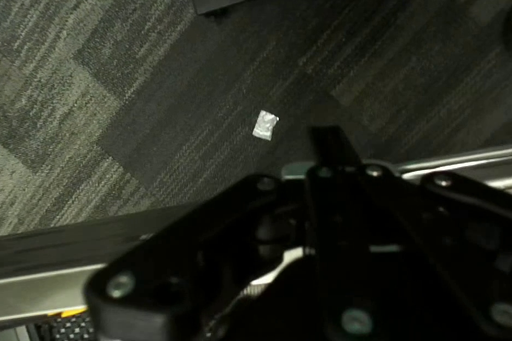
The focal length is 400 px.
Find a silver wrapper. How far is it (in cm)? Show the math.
Location: (265, 125)
Opposite edges: (260, 138), (270, 112)
Size in pixels = √((270 − 260)² + (138 − 112)²) = 28 px
True size ≈ 7.1 cm
Distance = focal length × true size ÷ size in pixels = 400 × 7.1 ÷ 28 = 101.4 cm
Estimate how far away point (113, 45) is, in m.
1.060
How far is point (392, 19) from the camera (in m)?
0.934
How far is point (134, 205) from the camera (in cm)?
111.7
